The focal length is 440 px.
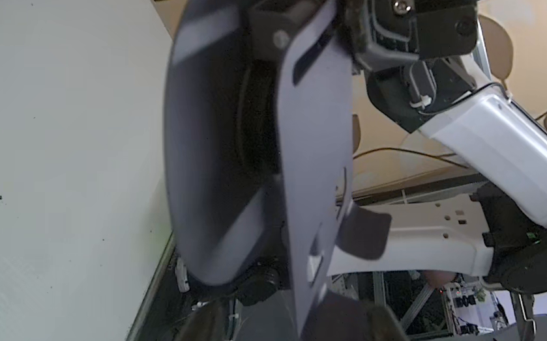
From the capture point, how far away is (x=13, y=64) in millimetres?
377

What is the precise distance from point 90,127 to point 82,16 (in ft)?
0.38

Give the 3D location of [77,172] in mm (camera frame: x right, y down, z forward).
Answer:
(-183, -2, 425)

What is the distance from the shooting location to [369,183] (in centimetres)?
84.9

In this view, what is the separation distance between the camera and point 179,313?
0.52m

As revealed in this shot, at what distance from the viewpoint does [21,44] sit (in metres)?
0.39

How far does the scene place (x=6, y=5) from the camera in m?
0.38

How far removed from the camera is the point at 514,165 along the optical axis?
1.104ft

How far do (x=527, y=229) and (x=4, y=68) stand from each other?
0.47m

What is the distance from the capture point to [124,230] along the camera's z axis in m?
0.47

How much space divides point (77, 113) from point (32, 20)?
91mm

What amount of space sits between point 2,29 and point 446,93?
1.202 feet

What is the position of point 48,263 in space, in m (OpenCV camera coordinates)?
(-0.182, 0.067, 0.384)

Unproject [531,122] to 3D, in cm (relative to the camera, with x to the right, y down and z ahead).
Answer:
(20.6, -3.7, 33.7)

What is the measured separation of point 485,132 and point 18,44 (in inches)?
15.57

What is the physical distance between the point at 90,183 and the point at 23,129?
0.08 meters

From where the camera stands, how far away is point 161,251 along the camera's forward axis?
0.52 metres

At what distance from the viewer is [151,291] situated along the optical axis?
1.607 feet
